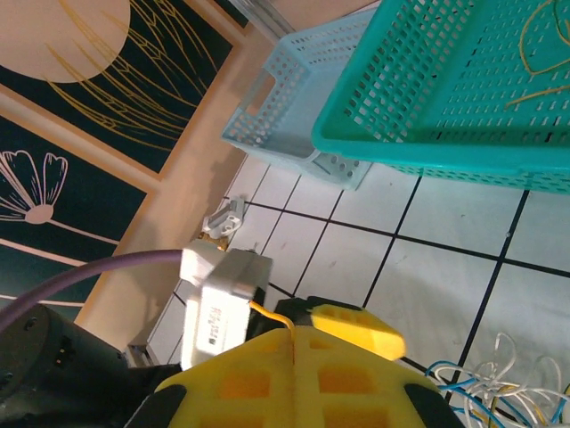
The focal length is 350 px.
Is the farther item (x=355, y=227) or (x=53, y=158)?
(x=53, y=158)

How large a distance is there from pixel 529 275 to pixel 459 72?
0.234 metres

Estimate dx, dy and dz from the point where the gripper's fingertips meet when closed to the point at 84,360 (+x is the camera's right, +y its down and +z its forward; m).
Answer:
(-0.101, 0.036, 0.079)

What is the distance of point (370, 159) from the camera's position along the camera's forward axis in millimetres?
264

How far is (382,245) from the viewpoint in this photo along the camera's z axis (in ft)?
1.153

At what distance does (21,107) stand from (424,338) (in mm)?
653

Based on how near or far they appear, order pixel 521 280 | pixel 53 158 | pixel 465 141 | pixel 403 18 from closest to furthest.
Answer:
1. pixel 521 280
2. pixel 465 141
3. pixel 403 18
4. pixel 53 158

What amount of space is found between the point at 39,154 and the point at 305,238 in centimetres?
46.6

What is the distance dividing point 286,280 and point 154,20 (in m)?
0.540

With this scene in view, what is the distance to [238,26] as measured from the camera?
72.4cm

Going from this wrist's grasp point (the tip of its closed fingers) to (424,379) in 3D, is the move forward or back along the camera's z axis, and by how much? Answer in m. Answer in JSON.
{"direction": "back", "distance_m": 0.029}

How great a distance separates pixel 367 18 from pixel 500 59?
0.165 m

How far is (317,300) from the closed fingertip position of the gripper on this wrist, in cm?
16.4

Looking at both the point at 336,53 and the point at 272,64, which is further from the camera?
the point at 272,64

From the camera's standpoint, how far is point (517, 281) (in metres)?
0.250

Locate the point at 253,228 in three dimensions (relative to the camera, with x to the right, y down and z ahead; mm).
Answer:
(-49, 17, 548)

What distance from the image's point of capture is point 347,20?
1.494 ft

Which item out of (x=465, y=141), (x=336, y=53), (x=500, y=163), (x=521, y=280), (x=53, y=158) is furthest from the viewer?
(x=53, y=158)

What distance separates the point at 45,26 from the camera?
21.83 inches

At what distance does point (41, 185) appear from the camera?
0.579 m

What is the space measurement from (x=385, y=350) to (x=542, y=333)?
0.103 m

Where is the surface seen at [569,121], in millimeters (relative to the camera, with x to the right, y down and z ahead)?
(222, -75, 271)

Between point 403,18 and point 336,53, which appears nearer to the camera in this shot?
point 403,18

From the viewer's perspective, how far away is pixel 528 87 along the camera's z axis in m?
0.308

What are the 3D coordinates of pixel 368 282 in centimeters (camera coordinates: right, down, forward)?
(8.2, 6.3, 34.5)

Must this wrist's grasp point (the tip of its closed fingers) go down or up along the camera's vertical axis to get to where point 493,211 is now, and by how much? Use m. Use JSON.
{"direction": "up", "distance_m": 0.039}

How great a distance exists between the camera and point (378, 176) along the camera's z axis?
400 millimetres
